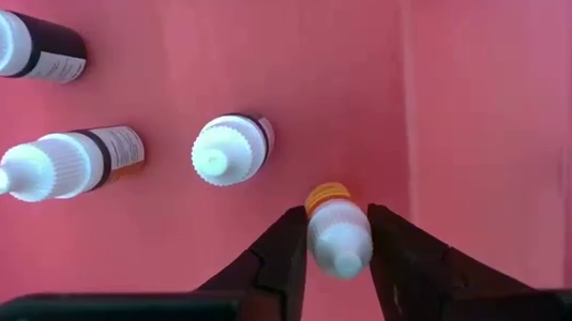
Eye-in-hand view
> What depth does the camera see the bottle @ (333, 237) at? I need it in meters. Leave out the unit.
0.084
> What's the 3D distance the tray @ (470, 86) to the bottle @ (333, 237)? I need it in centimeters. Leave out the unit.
7.4
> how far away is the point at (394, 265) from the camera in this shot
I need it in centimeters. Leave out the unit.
8.0
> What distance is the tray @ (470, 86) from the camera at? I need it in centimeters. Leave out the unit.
11.4
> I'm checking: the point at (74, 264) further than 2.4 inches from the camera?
yep
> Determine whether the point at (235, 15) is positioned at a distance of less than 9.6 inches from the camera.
yep
